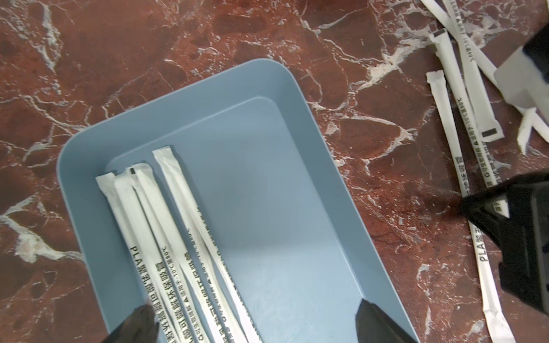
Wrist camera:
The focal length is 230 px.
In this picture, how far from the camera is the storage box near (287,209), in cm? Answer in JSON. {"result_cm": 20.5}
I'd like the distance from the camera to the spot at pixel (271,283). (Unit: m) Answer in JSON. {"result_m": 0.191}
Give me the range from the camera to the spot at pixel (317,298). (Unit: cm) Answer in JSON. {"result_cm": 19.4}
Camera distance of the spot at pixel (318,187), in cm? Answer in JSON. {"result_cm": 20.6}
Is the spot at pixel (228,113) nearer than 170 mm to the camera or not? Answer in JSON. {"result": false}
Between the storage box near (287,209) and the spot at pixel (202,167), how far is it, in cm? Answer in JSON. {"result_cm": 8.2}
